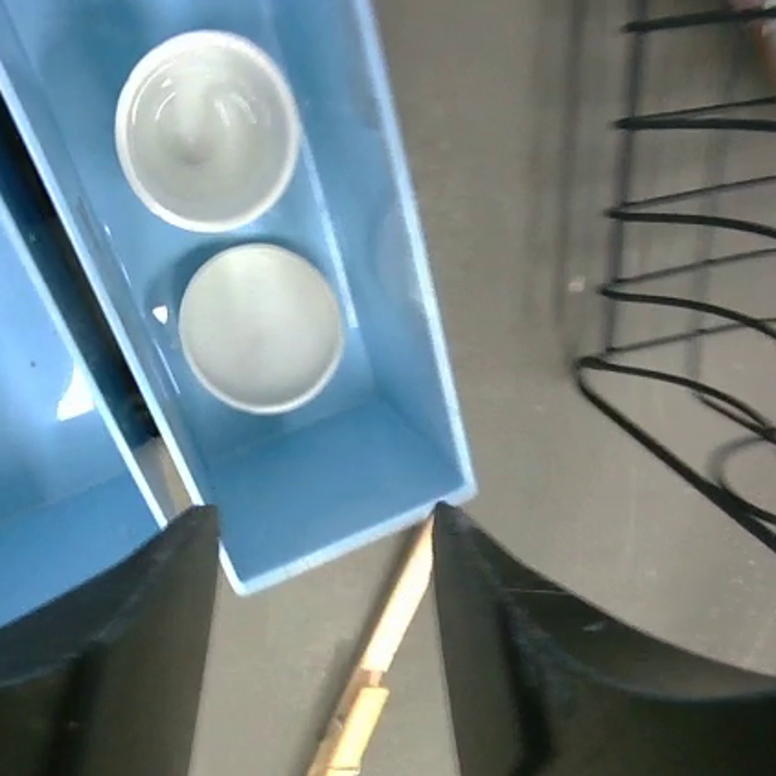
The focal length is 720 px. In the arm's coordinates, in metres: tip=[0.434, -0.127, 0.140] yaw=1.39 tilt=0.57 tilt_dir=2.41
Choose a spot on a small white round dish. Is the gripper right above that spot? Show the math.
Small white round dish: pixel (262, 337)
Going straight down, the gripper lands at: (239, 393)
Gap right in the image ≈ 0.011 m
Gap up in the image ≈ 0.014 m
Image right, in the arm's axes = (cos(yaw), sin(yaw)) = (cos(1.39), sin(1.39)) = (0.180, 0.984)
Image up, in the arm's axes = (-sin(yaw), cos(yaw)) = (-0.984, 0.180)
Move = gap right · image right + gap up · image up = 0.011 · (0.180, 0.984) + 0.014 · (-0.984, 0.180) = (-0.012, 0.013) m
New position = tip + move = (0.434, -0.127) + (-0.012, 0.013) = (0.422, -0.114) m
Distance to move = √((-0.012)² + 0.013²) = 0.018 m
Lined up (within 0.02 m)? 0.018 < 0.02, so yes
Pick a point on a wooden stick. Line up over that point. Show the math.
Wooden stick: pixel (335, 765)
Going straight down, the gripper lands at: (239, 393)
Gap right in the image ≈ 0.039 m
Gap up in the image ≈ -0.195 m
Image right, in the arm's axes = (cos(yaw), sin(yaw)) = (cos(1.39), sin(1.39)) = (0.180, 0.984)
Image up, in the arm's axes = (-sin(yaw), cos(yaw)) = (-0.984, 0.180)
Move = gap right · image right + gap up · image up = 0.039 · (0.180, 0.984) + (-0.195) · (-0.984, 0.180) = (0.199, 0.003) m
New position = tip + move = (0.434, -0.127) + (0.199, 0.003) = (0.633, -0.124) m
Distance to move = √(0.199² + 0.003²) = 0.199 m
Lined up to begin with (within 0.02 m)? 0.199 ≥ 0.02, so no
